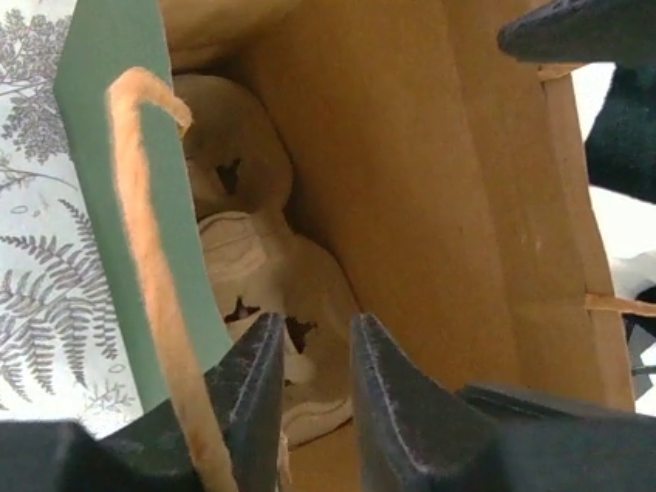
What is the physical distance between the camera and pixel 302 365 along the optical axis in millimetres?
378

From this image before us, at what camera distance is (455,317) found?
28.6 cm

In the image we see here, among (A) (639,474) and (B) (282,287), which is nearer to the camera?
(A) (639,474)

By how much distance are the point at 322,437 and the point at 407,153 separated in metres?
0.152

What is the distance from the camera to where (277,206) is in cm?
37.1

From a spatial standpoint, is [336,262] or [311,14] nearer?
[311,14]

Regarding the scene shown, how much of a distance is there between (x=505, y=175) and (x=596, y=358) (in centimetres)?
6.9

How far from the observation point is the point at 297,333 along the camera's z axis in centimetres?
38.1

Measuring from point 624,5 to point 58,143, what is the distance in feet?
1.100

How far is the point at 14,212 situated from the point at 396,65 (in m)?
0.242

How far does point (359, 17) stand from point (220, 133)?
145 millimetres

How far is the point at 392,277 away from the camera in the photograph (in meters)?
0.323

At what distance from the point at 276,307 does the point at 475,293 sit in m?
0.143

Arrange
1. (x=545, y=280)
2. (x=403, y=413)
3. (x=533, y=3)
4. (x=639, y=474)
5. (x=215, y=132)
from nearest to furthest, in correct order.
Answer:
(x=639, y=474) → (x=403, y=413) → (x=533, y=3) → (x=545, y=280) → (x=215, y=132)

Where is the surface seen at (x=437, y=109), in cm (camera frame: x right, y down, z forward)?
(4.2, -5.2, 25.4)

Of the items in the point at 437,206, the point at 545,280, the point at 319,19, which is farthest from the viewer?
the point at 319,19

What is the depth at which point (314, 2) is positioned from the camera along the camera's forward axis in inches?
12.01

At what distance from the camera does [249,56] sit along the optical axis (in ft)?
1.256

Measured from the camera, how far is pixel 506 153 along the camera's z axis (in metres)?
0.229

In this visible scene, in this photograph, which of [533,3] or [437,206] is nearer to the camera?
[533,3]

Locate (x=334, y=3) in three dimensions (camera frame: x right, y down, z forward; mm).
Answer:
(3, -106, 290)

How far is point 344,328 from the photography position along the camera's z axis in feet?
1.193

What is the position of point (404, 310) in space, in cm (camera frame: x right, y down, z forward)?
(3.7, 3.1, 32.2)
